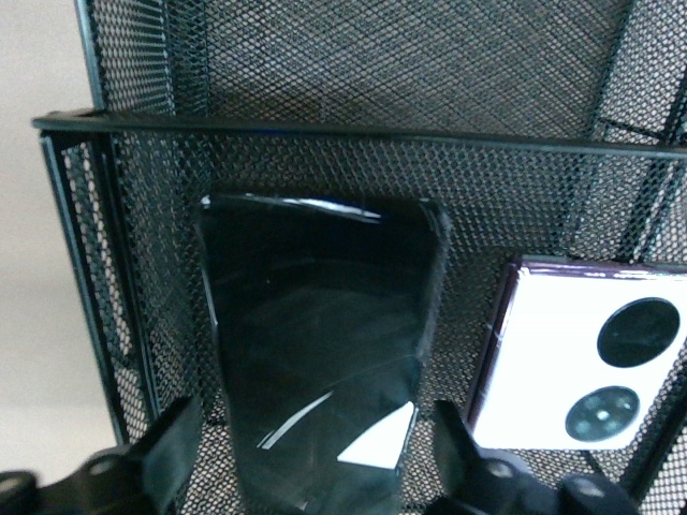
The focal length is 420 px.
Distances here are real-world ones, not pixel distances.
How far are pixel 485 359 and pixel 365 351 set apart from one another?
0.05m

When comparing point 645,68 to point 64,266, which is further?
point 64,266

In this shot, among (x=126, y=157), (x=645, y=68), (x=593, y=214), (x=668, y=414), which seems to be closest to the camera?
(x=126, y=157)

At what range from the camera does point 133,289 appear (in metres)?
0.14

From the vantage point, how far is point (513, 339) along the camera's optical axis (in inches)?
5.90

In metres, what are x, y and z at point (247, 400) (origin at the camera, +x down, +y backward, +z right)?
(0.051, -0.150, -0.036)

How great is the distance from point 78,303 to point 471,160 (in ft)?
0.91

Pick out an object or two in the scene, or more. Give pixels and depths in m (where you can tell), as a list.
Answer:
- mesh organizer (354, 173)
- lavender flip phone (580, 370): 0.157 m
- long black phone (317, 343): 0.141 m

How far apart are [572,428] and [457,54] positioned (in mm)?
203

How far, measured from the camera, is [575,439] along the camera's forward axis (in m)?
0.17

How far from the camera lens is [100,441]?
0.33 m

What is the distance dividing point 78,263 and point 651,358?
20.1cm

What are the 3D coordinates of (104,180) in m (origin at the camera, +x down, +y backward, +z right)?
(-0.023, -0.119, -0.070)

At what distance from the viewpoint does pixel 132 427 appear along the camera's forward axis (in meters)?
0.15

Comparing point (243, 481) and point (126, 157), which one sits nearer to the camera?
point (126, 157)

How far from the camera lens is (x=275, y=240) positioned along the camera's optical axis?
0.12 m

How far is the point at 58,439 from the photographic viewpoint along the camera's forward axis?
0.33 metres

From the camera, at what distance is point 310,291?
0.435 feet
